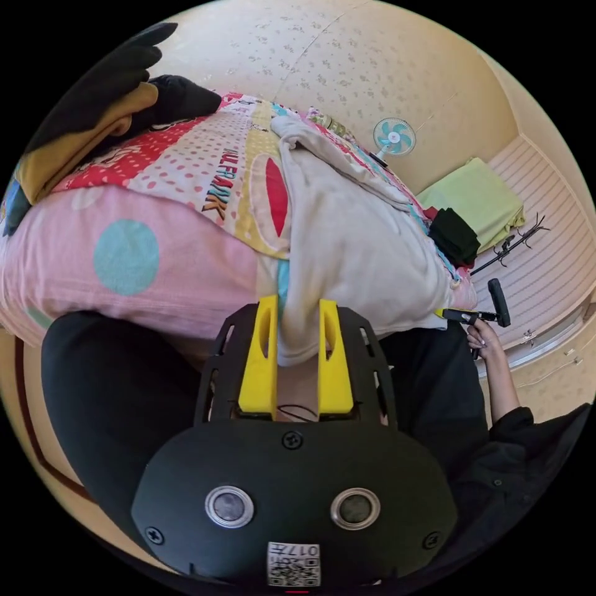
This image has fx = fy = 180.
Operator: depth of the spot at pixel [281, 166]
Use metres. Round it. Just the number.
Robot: 0.24
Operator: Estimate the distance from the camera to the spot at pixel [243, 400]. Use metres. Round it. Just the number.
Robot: 0.06
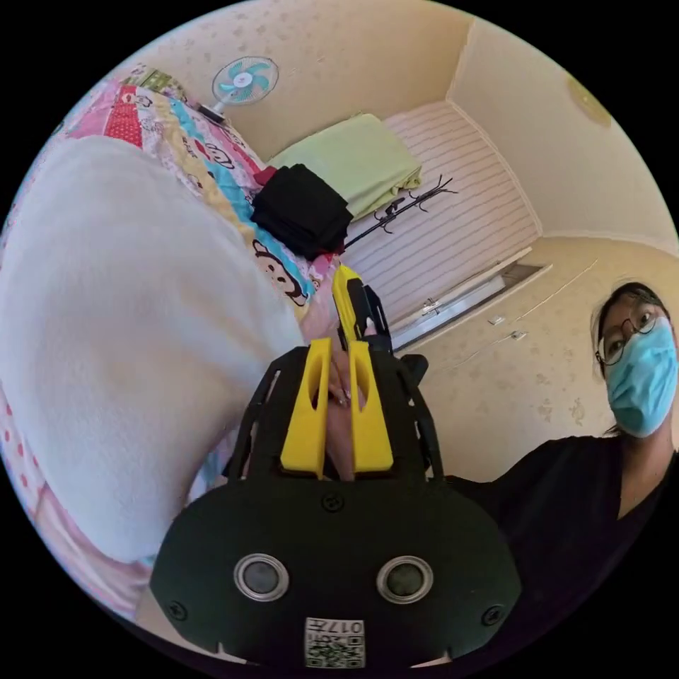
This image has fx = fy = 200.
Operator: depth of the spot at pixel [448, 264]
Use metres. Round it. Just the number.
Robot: 2.13
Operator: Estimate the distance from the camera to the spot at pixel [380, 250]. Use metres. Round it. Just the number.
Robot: 2.28
